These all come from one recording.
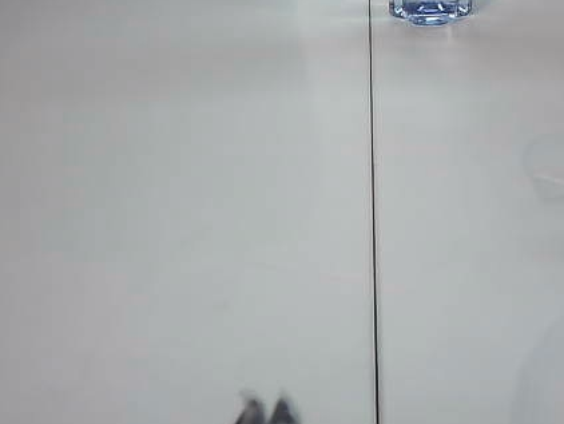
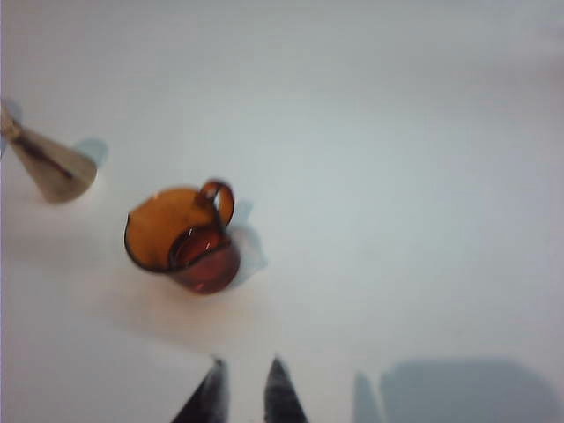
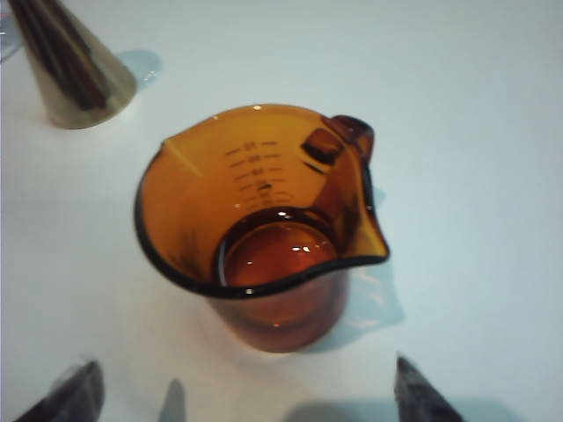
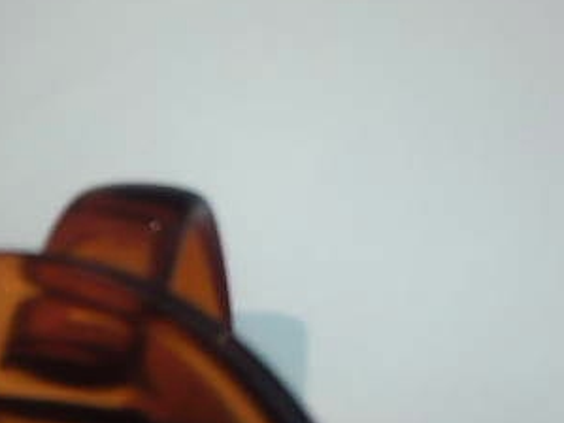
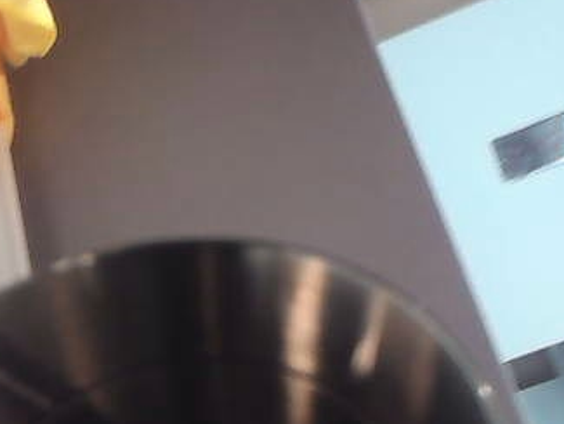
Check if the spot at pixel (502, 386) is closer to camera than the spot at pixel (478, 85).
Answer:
yes
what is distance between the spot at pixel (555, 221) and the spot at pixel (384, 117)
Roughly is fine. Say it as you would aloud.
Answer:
one hundred sixty-two centimetres
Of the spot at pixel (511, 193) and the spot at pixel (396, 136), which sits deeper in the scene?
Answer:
the spot at pixel (511, 193)
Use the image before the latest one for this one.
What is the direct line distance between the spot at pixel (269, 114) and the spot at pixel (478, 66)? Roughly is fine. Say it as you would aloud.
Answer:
four centimetres
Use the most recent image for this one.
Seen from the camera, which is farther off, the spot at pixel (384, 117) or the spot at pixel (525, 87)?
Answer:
the spot at pixel (525, 87)
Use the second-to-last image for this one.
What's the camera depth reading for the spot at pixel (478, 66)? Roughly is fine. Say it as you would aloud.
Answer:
fifteen centimetres
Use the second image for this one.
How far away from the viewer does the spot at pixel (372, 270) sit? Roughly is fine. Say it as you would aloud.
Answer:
twenty-seven centimetres
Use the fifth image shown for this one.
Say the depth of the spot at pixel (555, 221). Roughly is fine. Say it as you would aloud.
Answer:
two hundred five centimetres
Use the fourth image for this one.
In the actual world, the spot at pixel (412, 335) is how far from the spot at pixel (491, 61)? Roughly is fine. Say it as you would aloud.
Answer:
six centimetres
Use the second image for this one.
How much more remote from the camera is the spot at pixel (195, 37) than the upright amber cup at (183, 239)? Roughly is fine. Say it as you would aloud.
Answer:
fourteen centimetres
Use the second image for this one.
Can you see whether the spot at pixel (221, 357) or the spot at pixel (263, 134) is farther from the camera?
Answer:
the spot at pixel (263, 134)
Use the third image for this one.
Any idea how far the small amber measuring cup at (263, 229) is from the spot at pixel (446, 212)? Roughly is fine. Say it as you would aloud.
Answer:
seven centimetres
